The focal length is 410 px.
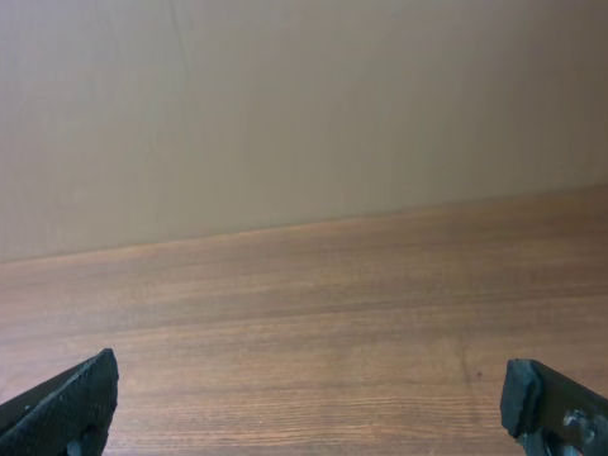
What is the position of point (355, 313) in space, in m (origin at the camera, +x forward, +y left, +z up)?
(0.421, -0.053, -0.088)

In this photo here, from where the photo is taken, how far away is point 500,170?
0.596m

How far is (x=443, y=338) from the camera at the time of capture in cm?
36.3

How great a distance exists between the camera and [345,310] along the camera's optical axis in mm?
426

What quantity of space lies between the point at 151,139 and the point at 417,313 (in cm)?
45.8

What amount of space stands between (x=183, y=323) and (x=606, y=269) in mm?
453

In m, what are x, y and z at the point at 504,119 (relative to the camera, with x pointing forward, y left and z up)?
(0.564, -0.282, 0.152)

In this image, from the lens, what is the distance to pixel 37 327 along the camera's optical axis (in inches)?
20.16

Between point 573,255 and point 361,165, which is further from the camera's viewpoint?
point 361,165

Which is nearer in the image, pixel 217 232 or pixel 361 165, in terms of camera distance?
pixel 361 165

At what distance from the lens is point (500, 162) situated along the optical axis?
59.1cm

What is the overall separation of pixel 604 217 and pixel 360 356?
379mm

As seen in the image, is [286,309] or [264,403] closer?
[264,403]

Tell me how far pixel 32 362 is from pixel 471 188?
606 millimetres

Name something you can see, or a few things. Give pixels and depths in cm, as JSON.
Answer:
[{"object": "plain wall", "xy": [321, 115], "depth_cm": 58.3}]

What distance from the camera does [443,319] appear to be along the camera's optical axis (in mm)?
386

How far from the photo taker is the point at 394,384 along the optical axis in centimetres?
32.7

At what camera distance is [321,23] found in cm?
53.1
